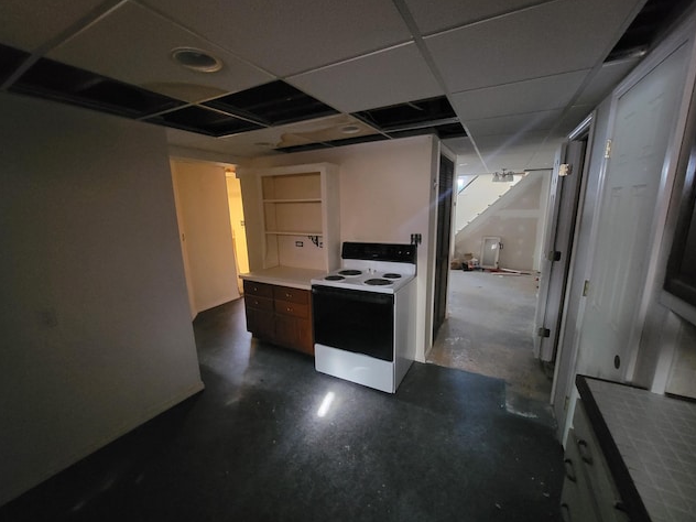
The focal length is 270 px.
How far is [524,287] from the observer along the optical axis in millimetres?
5295

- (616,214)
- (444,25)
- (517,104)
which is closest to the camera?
(444,25)

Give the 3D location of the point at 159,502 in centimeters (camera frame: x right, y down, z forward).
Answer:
(-105, 135, 150)

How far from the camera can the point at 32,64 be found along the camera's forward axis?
1.17 meters

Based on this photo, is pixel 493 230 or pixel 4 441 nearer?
pixel 4 441

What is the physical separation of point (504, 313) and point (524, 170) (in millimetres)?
2768

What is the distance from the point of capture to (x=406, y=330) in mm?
2515

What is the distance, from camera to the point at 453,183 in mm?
3398

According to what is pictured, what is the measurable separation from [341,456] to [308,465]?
0.22 m

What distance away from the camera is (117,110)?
172 cm

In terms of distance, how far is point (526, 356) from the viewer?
292 centimetres

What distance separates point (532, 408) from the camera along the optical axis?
215cm

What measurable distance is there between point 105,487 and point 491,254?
299 inches

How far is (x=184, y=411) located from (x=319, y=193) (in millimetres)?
2364

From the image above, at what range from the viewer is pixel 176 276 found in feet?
7.13

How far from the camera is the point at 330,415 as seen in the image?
2.11 metres

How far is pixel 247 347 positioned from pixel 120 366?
1368 millimetres

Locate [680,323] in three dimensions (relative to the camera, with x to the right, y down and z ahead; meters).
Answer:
(1.10, 0.21, 0.90)

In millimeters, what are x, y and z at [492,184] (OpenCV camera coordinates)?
(4074, -2157, 7571)

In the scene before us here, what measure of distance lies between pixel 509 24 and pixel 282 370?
2.89 metres

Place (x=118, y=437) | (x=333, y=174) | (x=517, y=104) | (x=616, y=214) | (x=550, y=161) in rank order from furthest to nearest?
(x=550, y=161) → (x=333, y=174) → (x=118, y=437) → (x=517, y=104) → (x=616, y=214)

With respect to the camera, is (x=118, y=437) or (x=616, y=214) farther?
(x=118, y=437)
